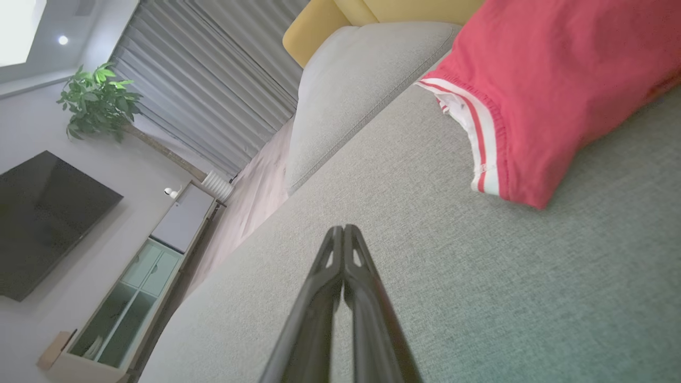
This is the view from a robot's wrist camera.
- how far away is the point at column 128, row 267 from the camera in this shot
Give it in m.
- The point at column 128, row 267 sits about 1.934 metres away.
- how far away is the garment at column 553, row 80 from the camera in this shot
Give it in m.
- The garment at column 553, row 80 sits about 0.138 metres away.
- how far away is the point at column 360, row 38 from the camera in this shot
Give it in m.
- The point at column 360, row 38 sits about 1.014 metres away.
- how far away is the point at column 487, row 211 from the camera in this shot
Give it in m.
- The point at column 487, row 211 sits about 0.167 metres away.
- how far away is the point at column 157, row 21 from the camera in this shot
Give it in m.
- The point at column 157, row 21 sits about 2.902 metres away.
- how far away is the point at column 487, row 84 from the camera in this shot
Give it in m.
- The point at column 487, row 84 sits about 0.187 metres away.
